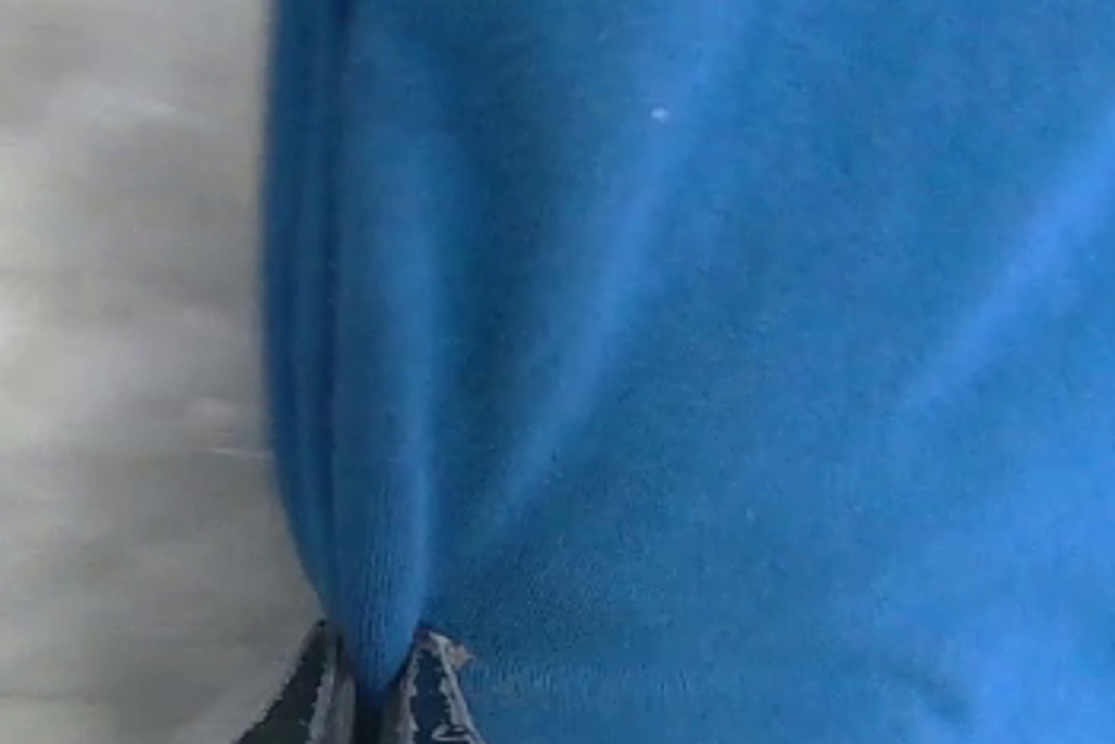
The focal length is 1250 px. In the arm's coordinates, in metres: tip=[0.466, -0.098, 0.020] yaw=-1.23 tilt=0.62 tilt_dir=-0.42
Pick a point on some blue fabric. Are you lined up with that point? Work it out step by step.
Blue fabric: at (865, 182)
Spot straight below the gripper: (384, 655)
Error right in the image ≈ 0.060 m
Error up in the image ≈ 0.052 m
Image right, in the arm's axes = (cos(yaw), sin(yaw)) = (cos(-1.23), sin(-1.23)) = (0.334, -0.942)
Image up, in the arm's axes = (-sin(yaw), cos(yaw)) = (0.942, 0.334)
Move = error right · image right + error up · image up = 0.060 · (0.334, -0.942) + 0.052 · (0.942, 0.334) = (0.069, -0.039) m
Goal = tip + move = (0.466, -0.098) + (0.069, -0.039) = (0.535, -0.137) m
Length of the move = √(0.069² + (-0.039)²) = 0.079 m
Lined up (within 0.02 m)? 0.079 ≥ 0.02, so no
